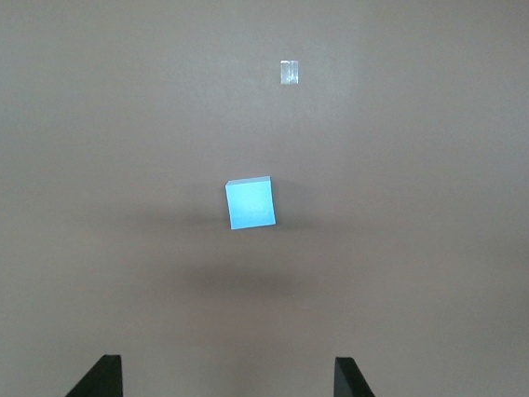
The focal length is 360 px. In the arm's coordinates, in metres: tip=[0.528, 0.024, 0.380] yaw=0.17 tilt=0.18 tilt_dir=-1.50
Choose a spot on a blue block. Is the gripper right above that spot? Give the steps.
Blue block: pixel (248, 195)
Going straight down, the gripper lands at: (248, 210)
Gap right in the image ≈ -0.001 m
Gap up in the image ≈ 0.020 m
Image right, in the arm's axes = (cos(yaw), sin(yaw)) = (cos(0.17), sin(0.17)) = (0.986, 0.169)
Image up, in the arm's axes = (-sin(yaw), cos(yaw)) = (-0.169, 0.986)
Move = gap right * image right + gap up * image up = -0.001 * (0.986, 0.169) + 0.020 * (-0.169, 0.986) = (-0.004, 0.020) m
Goal = tip + move = (0.528, 0.024) + (-0.004, 0.020) = (0.524, 0.044) m
Distance to move = sqrt((-0.004)^2 + 0.020^2) = 0.02040 m
Lined up (within 0.02 m)? 0.02040 >= 0.02, so no
